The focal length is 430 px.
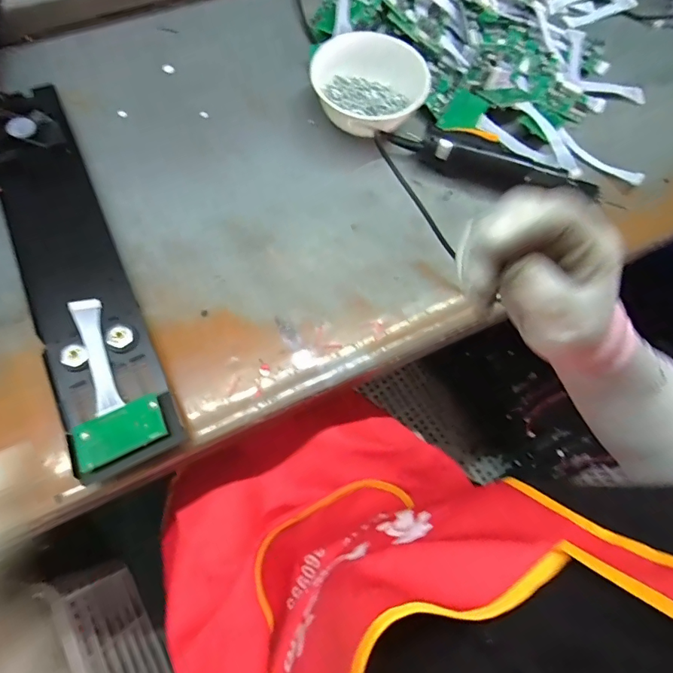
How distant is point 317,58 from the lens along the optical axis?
51.2 cm

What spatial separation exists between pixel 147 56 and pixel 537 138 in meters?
0.54

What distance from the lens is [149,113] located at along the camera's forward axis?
0.55m

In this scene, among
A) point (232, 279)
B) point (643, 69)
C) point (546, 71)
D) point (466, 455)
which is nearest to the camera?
point (232, 279)

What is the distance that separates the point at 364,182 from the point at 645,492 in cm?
41.0

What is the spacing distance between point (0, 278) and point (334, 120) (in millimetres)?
436

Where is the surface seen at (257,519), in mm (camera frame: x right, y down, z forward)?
(-92, 211, 510)

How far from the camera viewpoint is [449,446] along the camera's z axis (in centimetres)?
119.3

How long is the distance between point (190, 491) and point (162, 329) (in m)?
0.21

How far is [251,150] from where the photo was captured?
0.54m

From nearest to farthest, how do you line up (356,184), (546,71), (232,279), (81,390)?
(81,390), (232,279), (356,184), (546,71)

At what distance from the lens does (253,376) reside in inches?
17.37

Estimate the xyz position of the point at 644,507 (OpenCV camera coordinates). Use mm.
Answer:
(186, 102, 279)

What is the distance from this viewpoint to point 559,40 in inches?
24.64

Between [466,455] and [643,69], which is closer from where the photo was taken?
[643,69]

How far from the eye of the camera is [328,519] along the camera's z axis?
1.653 feet

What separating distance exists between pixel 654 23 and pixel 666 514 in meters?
0.81

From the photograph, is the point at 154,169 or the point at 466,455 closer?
the point at 154,169

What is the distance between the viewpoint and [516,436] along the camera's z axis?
3.604 feet

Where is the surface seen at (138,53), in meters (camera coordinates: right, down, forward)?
(-0.278, -0.399, 0.571)

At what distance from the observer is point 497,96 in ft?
1.89

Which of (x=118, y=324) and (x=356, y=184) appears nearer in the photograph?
(x=118, y=324)

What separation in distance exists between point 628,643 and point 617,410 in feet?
0.67
